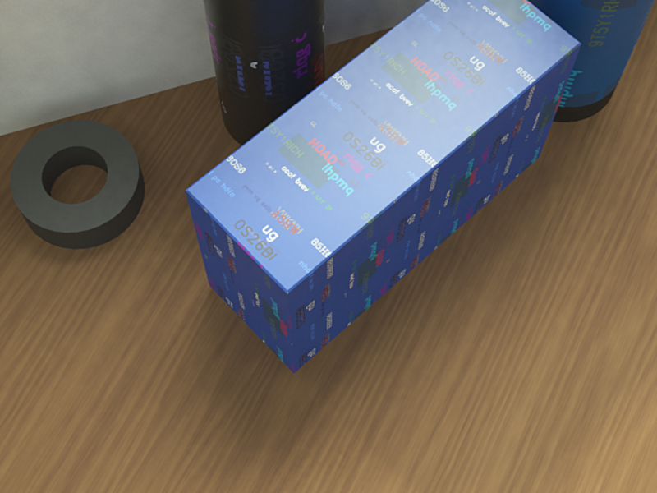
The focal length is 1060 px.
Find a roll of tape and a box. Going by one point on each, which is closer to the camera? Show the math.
Roll of tape: at (65, 155), depth ≈ 52.5 cm
Box: at (379, 168), depth ≈ 42.4 cm
Compare the depths: 42.4 < 52.5
Closer: box
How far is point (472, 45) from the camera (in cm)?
44.9
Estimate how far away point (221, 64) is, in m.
0.480
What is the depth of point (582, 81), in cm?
51.4
